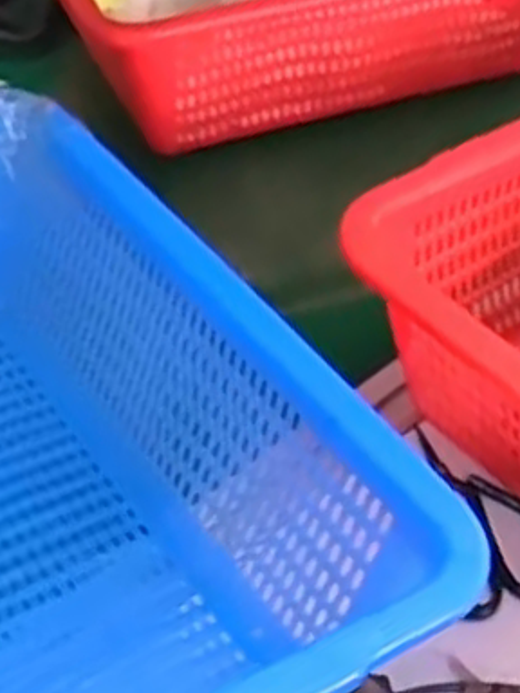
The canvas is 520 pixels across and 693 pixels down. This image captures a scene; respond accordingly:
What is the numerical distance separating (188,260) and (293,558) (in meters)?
0.142

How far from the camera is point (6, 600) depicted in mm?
505

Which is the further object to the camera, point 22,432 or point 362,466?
point 22,432

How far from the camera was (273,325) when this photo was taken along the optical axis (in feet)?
1.598

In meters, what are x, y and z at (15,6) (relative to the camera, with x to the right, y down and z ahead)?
(-0.195, -0.271, 0.941)

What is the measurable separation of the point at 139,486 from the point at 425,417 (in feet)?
0.488

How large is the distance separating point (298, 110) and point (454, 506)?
44.0cm

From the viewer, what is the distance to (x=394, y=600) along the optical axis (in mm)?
430

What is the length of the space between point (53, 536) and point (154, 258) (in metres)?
0.139

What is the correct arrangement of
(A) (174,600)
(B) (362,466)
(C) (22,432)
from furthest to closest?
(C) (22,432) > (A) (174,600) > (B) (362,466)

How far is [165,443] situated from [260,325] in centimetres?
9.2

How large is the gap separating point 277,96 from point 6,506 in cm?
36.0

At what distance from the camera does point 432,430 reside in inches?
22.85

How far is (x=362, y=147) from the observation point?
85.8cm

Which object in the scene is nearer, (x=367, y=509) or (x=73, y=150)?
(x=367, y=509)

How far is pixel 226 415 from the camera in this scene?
0.511 metres

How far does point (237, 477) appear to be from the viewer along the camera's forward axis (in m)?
0.509

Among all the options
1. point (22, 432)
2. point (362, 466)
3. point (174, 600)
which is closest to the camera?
point (362, 466)

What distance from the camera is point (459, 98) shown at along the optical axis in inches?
34.10

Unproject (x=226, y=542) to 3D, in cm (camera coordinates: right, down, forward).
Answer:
(-1.5, 8.9, 51.3)

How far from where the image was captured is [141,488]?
553 millimetres

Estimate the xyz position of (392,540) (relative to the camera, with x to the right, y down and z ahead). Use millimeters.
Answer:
(51, 75, 433)

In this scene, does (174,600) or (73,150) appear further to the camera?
(73,150)
